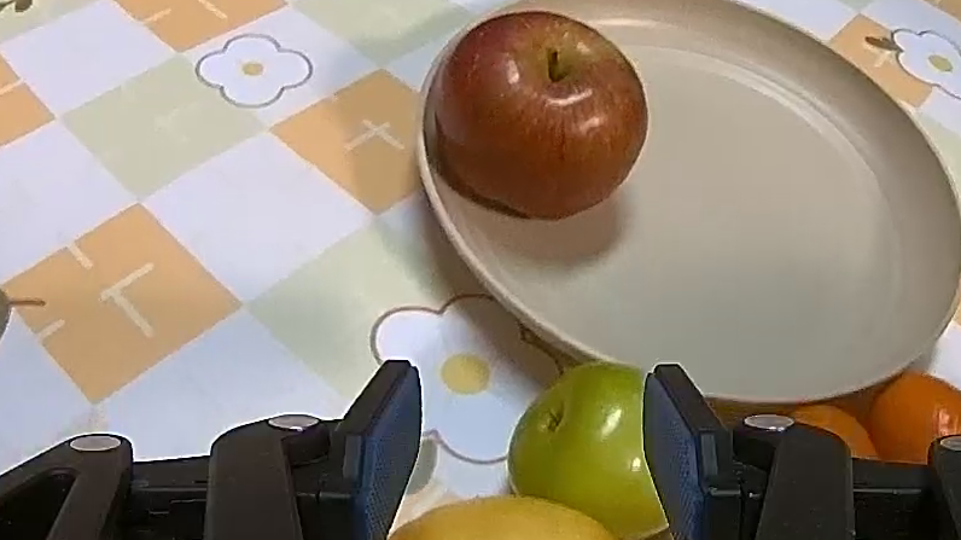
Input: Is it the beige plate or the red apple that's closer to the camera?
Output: The red apple, I think.
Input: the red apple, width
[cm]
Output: Approximately 6.5 centimeters.
